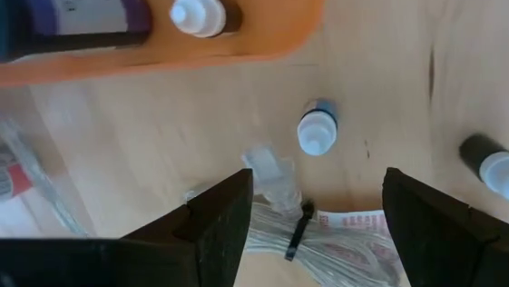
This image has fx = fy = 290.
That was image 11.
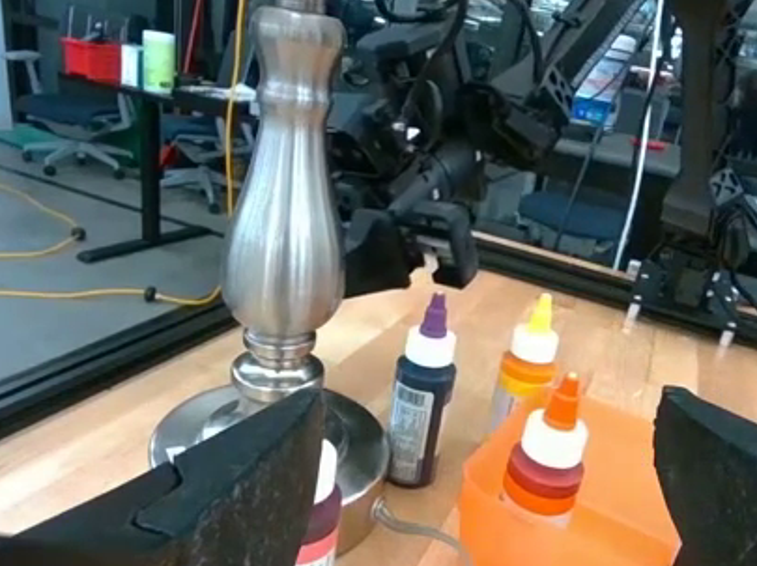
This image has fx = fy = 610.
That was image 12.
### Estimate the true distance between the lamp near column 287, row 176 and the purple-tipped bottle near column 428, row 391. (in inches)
5.5 inches.

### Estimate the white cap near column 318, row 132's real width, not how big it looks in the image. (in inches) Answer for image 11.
0.6 inches.

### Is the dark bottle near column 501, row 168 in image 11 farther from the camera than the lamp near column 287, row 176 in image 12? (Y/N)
N.

